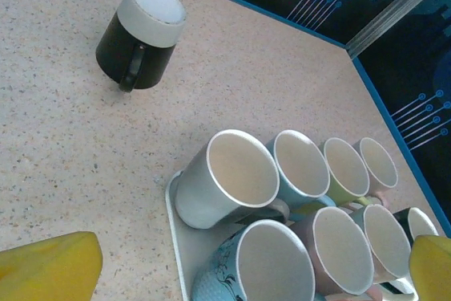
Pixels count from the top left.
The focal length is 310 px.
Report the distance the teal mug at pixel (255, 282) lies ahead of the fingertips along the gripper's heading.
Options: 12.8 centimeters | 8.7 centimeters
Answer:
12.8 centimeters
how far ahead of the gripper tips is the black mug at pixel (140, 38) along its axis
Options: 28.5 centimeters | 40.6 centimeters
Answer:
28.5 centimeters
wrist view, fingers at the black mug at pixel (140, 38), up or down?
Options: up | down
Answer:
up
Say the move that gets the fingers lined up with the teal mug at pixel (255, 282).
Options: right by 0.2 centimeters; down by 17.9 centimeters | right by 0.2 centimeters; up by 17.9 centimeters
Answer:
right by 0.2 centimeters; down by 17.9 centimeters
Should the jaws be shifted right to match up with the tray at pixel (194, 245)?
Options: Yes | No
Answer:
No
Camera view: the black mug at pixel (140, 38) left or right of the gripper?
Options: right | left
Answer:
left
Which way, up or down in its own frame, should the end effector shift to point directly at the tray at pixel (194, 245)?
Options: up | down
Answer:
down
